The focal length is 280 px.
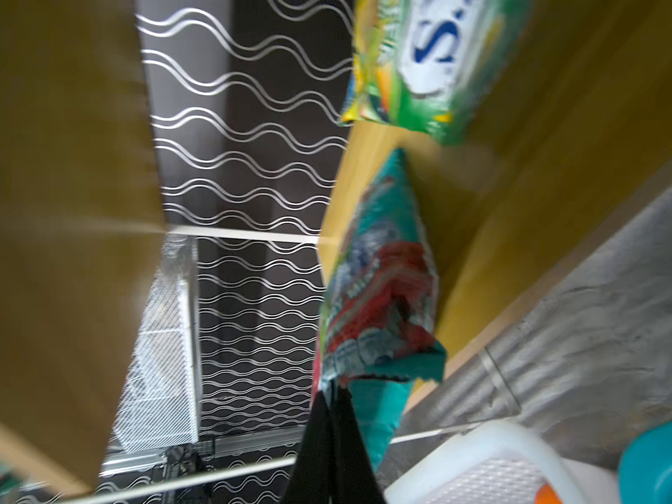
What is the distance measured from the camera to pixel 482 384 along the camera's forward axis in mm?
305

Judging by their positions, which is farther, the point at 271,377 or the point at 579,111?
the point at 271,377

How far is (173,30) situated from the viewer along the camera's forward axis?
10.09 inches

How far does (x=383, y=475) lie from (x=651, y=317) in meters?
0.454

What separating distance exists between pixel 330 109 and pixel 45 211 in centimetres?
28.7

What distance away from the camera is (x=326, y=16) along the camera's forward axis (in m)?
0.272

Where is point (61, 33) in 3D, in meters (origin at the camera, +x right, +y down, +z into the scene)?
(-0.114, -0.085, 0.113)

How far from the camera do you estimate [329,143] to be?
357mm

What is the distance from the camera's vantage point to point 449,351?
13.2 cm

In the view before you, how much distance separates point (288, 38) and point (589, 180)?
0.293 m

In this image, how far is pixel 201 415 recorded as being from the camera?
0.755m

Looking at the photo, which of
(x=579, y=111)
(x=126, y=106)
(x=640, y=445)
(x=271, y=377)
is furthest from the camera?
(x=271, y=377)

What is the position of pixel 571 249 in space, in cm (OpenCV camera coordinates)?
(7.1, -0.1, 8.7)

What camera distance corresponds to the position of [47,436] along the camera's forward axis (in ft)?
0.360

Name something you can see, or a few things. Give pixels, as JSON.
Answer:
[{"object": "teal packet", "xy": [378, 296]}]

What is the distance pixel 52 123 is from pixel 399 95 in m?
0.144

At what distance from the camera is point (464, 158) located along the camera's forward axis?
12.5 cm

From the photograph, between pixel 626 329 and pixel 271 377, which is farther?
pixel 271 377
